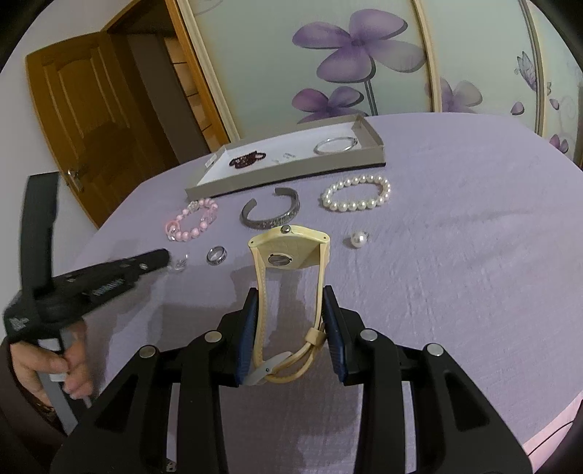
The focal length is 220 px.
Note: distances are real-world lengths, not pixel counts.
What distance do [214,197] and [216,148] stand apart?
2.854 meters

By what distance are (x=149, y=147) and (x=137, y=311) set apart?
1744 millimetres

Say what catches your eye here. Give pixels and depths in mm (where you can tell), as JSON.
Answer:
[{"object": "earring", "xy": [180, 263], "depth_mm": 229}, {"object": "wooden door", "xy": [91, 120]}, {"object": "cream watch", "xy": [288, 248], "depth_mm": 123}]

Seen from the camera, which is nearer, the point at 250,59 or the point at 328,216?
the point at 328,216

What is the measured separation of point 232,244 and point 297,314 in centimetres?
11.0

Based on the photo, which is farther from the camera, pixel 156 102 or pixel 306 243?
pixel 156 102

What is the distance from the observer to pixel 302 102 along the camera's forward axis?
71.5cm

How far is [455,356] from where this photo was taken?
9.2 cm

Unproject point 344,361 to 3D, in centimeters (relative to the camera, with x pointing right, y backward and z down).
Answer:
(1.8, -6.6, 4.2)

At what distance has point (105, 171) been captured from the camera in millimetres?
1022

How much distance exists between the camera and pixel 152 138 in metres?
1.454

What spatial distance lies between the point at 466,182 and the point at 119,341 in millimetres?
418

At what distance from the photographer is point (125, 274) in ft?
0.414

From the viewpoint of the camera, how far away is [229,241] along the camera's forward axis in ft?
0.761

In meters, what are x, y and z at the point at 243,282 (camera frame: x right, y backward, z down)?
(-0.040, -0.184, 0.039)

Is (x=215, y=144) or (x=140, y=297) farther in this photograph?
(x=215, y=144)

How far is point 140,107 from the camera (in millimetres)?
1280

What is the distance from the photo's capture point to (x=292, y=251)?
125 mm
